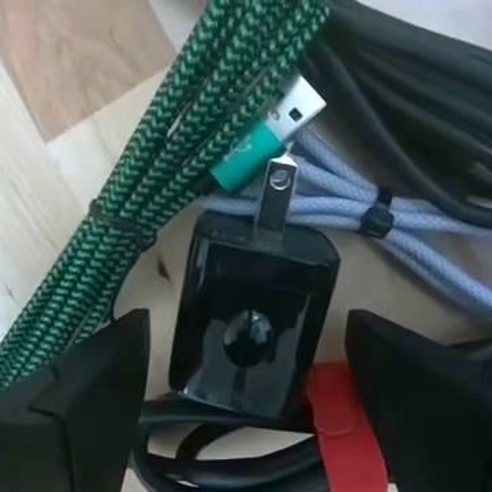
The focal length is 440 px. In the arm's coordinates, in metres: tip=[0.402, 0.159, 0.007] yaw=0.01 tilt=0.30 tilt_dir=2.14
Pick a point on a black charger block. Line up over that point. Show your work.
Black charger block: at (250, 321)
Where the gripper would land: (250, 324)
Gap right in the picture: about 0.001 m
Gap up in the picture: about 0.005 m
Picture right, in the arm's axes = (cos(yaw), sin(yaw)) = (cos(0.01), sin(0.01)) = (1.000, 0.010)
Picture up, in the arm's axes = (-sin(yaw), cos(yaw)) = (-0.010, 1.000)
Move = gap right * picture right + gap up * picture up = 0.001 * (1.000, 0.010) + 0.005 * (-0.010, 1.000) = (0.001, 0.005) m
Target = tip + move = (0.402, 0.159) + (0.001, 0.005) = (0.403, 0.164) m
Length of the move = sqrt(0.001^2 + 0.005^2) = 0.005 m
Lined up before moving (within 0.02 m)? 0.005 < 0.02, so yes
